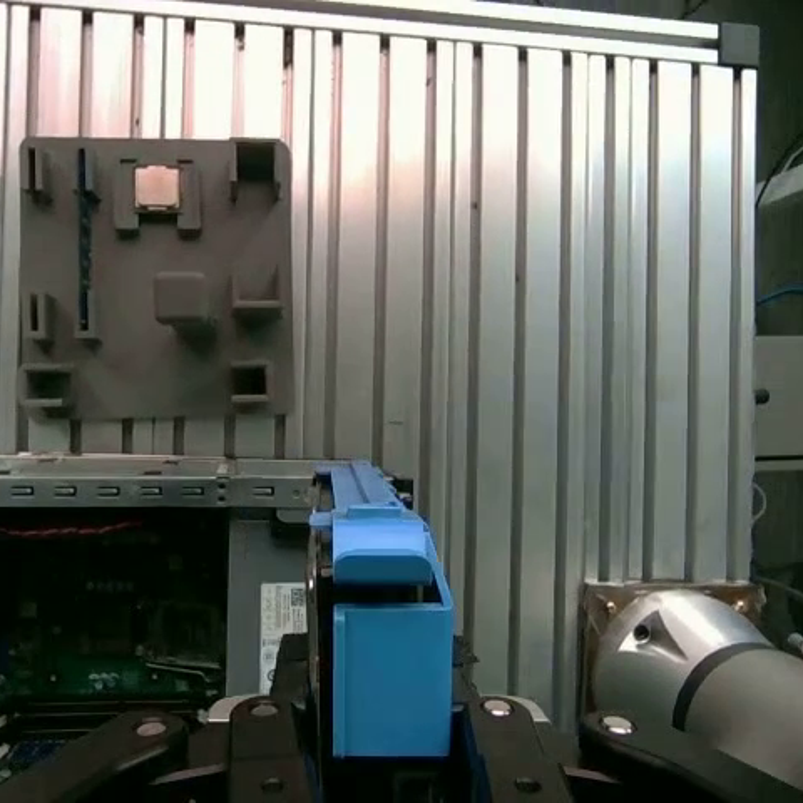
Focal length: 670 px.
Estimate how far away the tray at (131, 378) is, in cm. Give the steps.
True size ~ 21.8 cm
Opposite edges: (156, 139), (156, 417)
Size in pixels = 417 - 139 = 278 px
Distance from the camera = focal length * true size / size in pixels = 670 * 21.8 / 278 = 52.5 cm
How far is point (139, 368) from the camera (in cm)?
51.7
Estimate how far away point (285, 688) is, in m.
0.128
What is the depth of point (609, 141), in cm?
57.3
